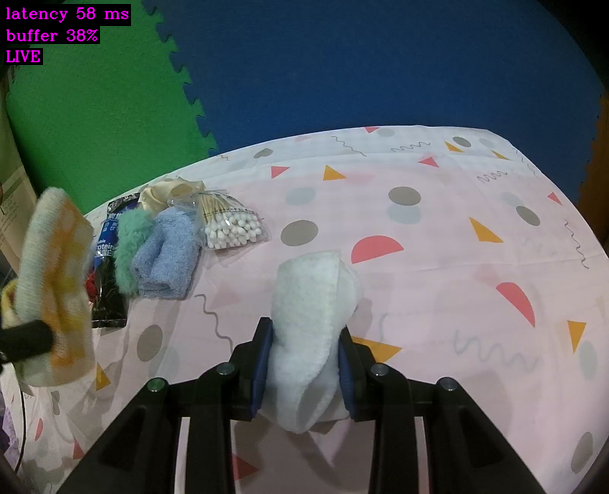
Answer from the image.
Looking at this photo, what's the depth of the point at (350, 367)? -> Approximately 80 millimetres.
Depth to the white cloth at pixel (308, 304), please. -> Approximately 99 millimetres.
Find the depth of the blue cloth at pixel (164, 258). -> Approximately 168 millimetres.
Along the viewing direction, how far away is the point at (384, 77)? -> Approximately 268 millimetres.
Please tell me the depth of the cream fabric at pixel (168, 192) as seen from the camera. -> Approximately 221 millimetres.
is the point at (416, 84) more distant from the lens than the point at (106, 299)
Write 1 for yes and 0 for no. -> 1
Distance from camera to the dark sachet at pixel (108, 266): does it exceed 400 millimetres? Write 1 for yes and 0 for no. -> 0
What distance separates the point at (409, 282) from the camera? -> Approximately 139 millimetres.
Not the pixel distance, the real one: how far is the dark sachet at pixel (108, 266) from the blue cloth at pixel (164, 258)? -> Approximately 75 millimetres.
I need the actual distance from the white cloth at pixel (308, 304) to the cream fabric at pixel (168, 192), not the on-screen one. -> Approximately 216 millimetres.
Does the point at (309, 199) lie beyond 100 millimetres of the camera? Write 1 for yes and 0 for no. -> 1
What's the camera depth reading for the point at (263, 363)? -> Approximately 89 millimetres.
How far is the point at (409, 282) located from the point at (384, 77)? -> Approximately 340 millimetres.
